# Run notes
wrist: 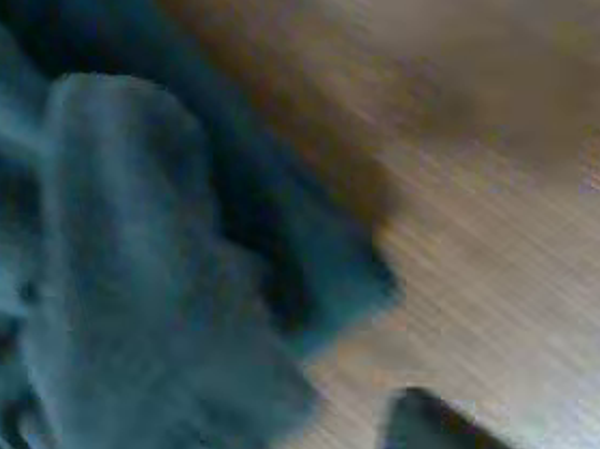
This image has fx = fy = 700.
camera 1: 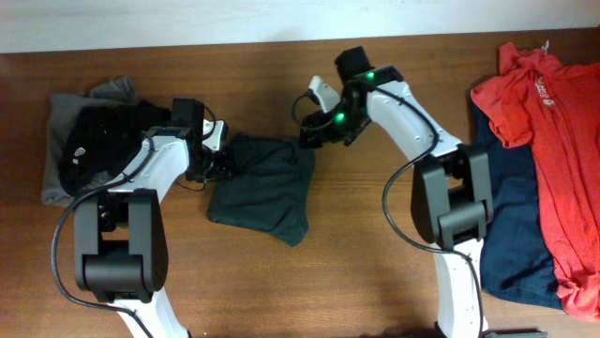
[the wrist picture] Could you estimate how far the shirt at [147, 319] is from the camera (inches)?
4.6 inches.
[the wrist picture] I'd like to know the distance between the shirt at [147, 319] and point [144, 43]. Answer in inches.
2.5 inches.
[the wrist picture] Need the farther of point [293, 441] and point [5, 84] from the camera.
Point [293, 441].
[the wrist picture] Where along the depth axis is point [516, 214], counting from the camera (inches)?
5.5 inches.
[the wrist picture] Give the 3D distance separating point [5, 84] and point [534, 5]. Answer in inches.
4.0 inches.
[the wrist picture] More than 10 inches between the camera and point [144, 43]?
No.
